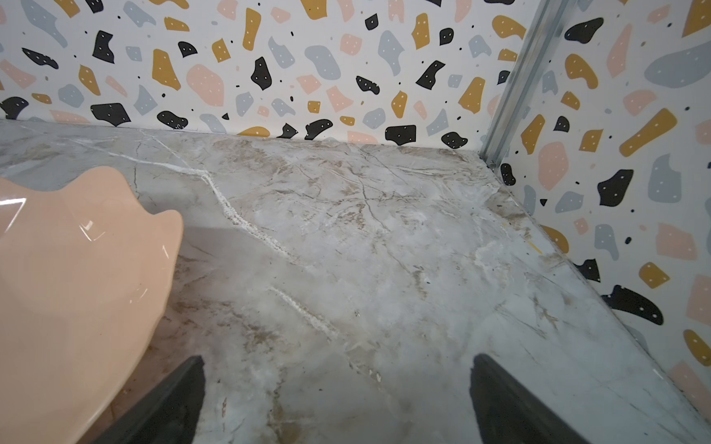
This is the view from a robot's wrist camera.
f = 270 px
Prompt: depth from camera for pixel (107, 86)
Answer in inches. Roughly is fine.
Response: 16 inches

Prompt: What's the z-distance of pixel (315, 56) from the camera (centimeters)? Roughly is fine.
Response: 40 centimeters

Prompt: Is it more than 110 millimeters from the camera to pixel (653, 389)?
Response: Yes

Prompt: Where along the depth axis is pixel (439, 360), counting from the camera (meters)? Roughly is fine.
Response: 0.21 meters

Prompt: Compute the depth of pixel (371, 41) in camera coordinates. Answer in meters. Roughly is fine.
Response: 0.40 meters

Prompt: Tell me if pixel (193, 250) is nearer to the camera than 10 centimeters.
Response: No

